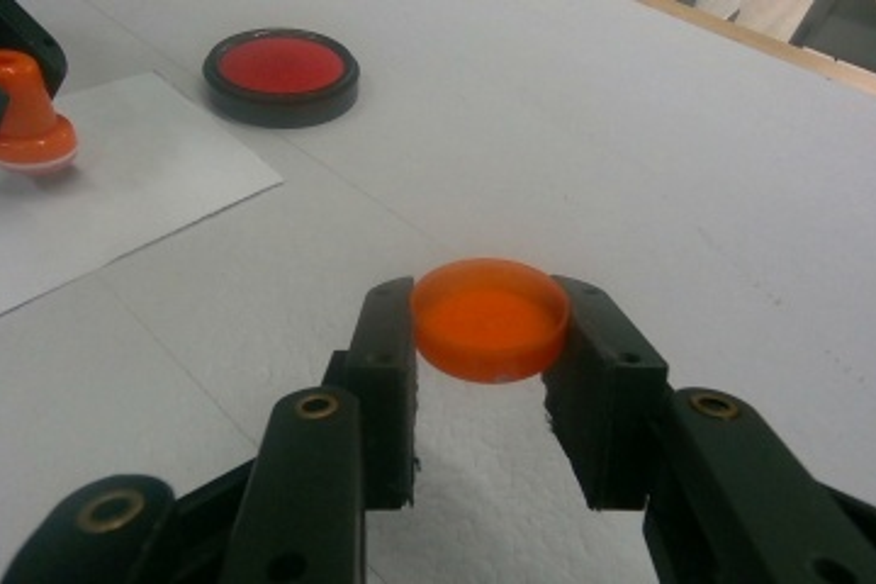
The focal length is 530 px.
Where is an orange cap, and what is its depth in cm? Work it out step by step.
Location: (32, 142)
Opposite edges: (22, 54), (33, 173)
Span in the image = √((33 - 22)² + (173 - 54)²) = 120 px
Real span ≈ 3.6 cm
Distance from the camera = focal length · real span / span in the image = 530 · 3.6 / 120 = 15.9 cm
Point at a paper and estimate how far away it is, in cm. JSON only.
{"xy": [18, 232], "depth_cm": 17.4}
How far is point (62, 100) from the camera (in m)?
0.223
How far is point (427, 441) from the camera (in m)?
0.142
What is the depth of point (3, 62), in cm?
16.2
